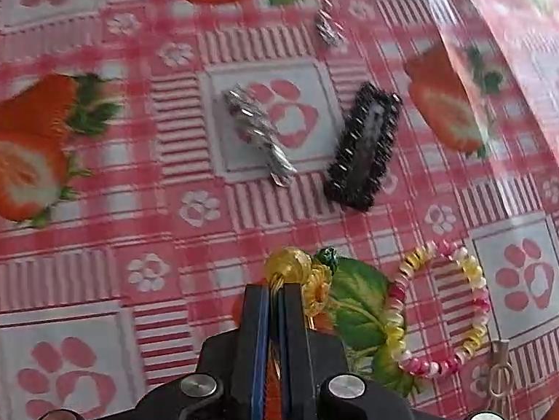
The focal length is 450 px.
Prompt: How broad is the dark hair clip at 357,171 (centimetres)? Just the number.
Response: 2.9

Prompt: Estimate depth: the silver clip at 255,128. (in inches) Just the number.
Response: 9.1

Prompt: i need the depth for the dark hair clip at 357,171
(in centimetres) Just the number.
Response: 23.3

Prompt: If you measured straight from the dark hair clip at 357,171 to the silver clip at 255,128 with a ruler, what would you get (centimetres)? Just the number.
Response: 5.7

